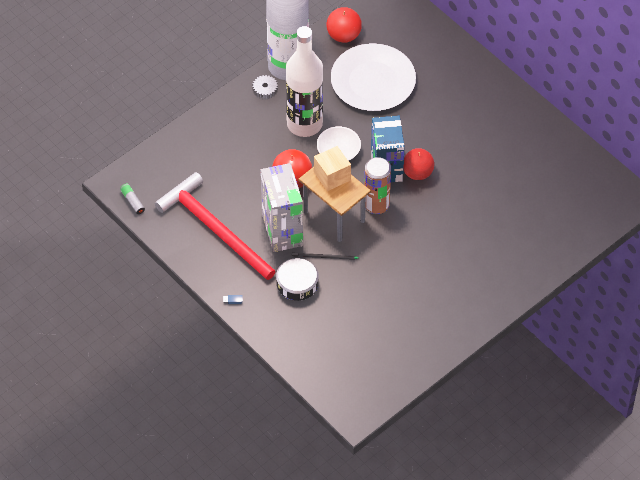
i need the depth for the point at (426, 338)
4.85 m
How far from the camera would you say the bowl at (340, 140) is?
5.12 m
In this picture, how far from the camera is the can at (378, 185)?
4.93 m
